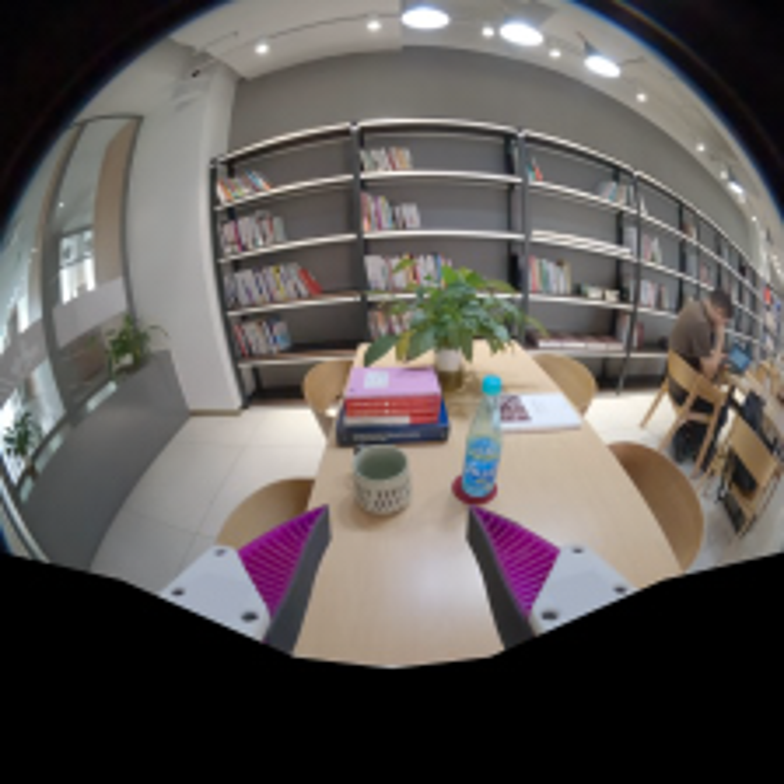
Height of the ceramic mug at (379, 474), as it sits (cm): 9.5
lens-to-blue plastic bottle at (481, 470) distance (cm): 49.7
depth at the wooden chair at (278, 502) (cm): 60.9
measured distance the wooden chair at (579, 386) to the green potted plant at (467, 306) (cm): 62.8
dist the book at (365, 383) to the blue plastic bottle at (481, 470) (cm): 34.3
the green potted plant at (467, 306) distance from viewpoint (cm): 76.1
